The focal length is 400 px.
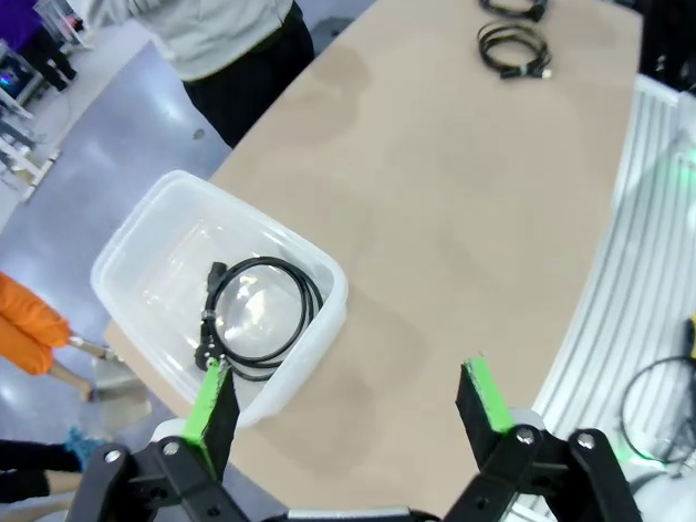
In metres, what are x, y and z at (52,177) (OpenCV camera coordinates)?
(-2.109, -0.607, 2.278)

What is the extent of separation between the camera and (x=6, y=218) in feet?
7.451

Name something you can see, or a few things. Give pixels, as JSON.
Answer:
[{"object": "clear plastic bin", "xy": [194, 183]}]

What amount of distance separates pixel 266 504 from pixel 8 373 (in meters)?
1.776

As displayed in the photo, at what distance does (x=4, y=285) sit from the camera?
3.402 ft

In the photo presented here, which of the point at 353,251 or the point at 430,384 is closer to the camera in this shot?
the point at 430,384

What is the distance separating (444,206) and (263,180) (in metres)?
0.285

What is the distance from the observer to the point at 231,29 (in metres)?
0.704

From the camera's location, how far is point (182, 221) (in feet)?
1.853

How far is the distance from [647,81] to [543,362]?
0.833 m

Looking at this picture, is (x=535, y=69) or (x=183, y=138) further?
(x=183, y=138)

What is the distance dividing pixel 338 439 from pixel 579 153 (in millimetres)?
532

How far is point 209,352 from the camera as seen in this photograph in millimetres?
469

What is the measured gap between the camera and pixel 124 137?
2.218 meters

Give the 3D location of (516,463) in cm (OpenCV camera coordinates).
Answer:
(4.0, 4.8, 8.1)

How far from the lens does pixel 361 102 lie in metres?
0.656

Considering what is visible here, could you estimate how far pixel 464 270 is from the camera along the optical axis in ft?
1.622

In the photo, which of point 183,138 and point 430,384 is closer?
point 430,384
